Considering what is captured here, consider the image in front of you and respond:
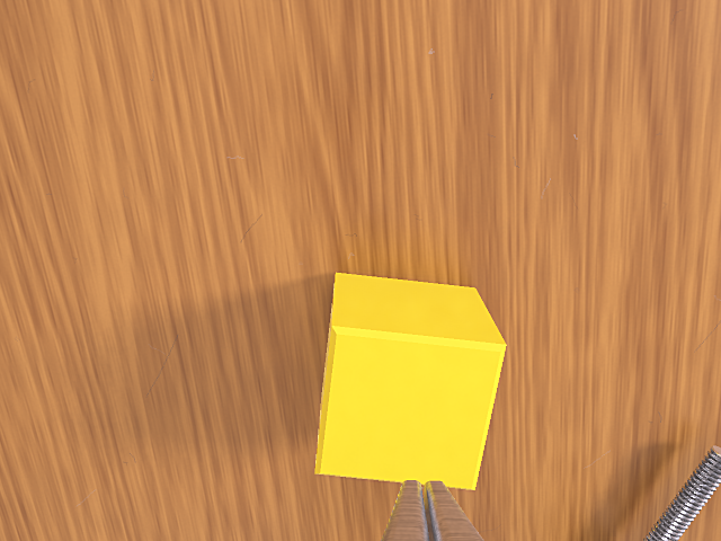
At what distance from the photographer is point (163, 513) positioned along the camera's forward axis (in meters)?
0.212

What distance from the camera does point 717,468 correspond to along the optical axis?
0.194m

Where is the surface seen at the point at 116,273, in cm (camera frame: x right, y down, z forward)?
(-7.3, 0.1, 18.4)

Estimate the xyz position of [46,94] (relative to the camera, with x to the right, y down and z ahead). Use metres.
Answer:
(-0.086, -0.048, 0.167)

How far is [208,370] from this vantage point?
19.5 centimetres

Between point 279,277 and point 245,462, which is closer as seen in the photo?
point 279,277

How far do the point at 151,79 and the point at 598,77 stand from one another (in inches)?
4.73

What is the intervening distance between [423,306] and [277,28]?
83 millimetres

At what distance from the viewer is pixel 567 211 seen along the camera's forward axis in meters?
0.180

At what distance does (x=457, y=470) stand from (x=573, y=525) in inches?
3.29

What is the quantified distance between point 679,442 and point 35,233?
21.1 centimetres

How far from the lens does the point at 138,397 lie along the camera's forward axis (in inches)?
7.78

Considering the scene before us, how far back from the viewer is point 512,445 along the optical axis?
205 millimetres

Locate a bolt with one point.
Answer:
[693, 496]

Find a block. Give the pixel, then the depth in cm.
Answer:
[407, 381], 15.0 cm

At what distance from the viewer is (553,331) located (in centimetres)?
19.2

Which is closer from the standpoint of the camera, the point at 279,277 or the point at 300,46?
the point at 300,46

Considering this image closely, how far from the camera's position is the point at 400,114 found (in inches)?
6.72
